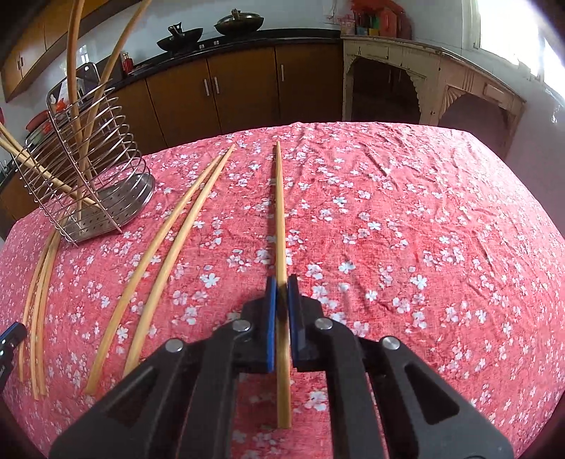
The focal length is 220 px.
Is the spot at x=442, y=312 nearer to the point the photo was taken from than the stick at x=280, y=219?
(a) No
(b) Yes

(b)

Estimate the camera's range to the spot at x=360, y=296.
(a) 263 mm
(b) 123 mm
(c) 180 mm
(d) 385 mm

(b)

What's the camera's distance to the spot at x=251, y=363?
(a) 128 mm
(b) 65 mm

(b)

